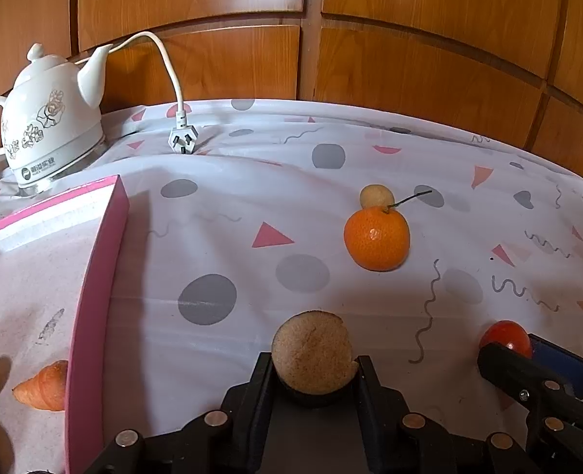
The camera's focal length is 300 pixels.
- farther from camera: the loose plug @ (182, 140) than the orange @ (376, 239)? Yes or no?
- Yes
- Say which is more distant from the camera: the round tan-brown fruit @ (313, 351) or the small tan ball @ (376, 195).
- The small tan ball
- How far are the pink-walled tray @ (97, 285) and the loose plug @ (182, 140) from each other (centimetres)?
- 21.9 centimetres
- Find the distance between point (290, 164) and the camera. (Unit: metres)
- 0.266 metres
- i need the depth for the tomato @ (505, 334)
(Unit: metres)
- 0.112 metres
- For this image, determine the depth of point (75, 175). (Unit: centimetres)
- 25.6 centimetres
